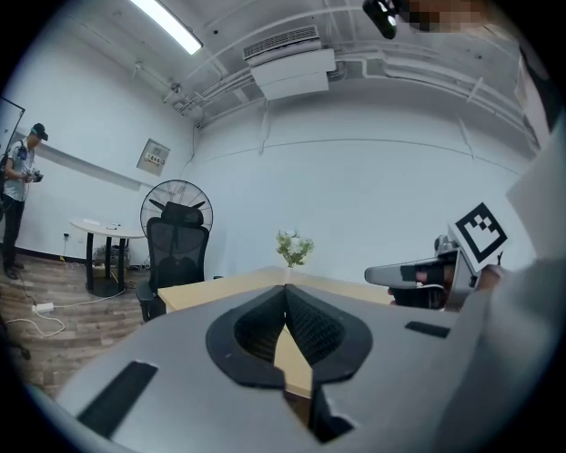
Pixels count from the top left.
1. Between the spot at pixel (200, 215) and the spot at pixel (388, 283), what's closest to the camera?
spot at pixel (388, 283)
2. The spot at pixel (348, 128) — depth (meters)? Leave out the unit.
1.21
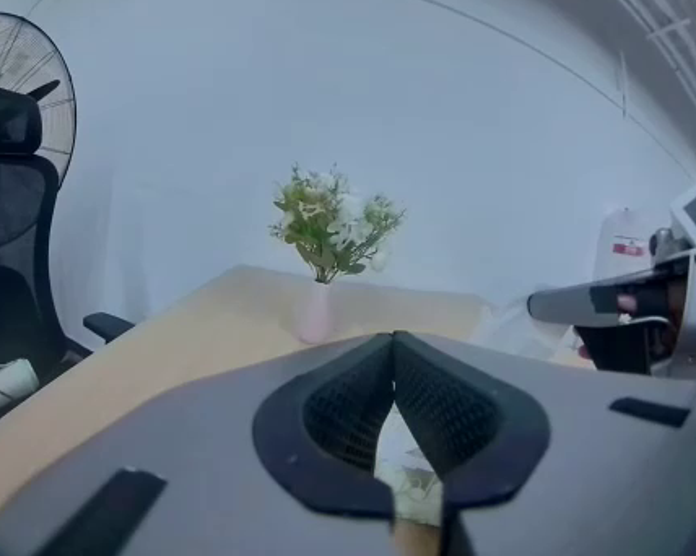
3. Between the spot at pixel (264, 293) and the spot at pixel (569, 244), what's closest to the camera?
spot at pixel (264, 293)
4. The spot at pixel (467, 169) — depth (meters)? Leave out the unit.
0.87
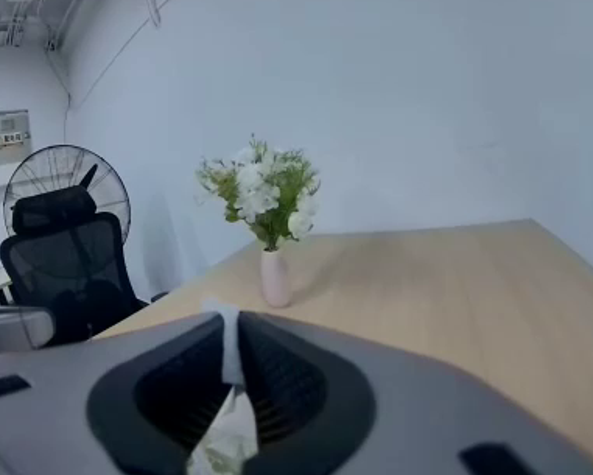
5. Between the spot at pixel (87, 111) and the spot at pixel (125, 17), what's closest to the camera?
spot at pixel (125, 17)
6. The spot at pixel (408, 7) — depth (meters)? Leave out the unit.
0.52
